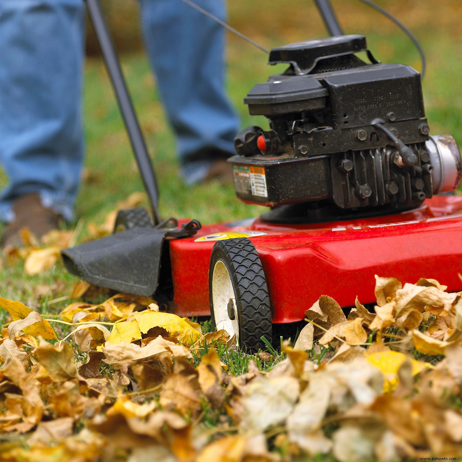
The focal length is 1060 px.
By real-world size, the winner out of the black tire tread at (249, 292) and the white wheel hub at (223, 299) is the black tire tread.
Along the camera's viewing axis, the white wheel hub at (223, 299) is 1.7 m out.
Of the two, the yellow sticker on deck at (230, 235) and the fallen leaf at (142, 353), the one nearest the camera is the fallen leaf.
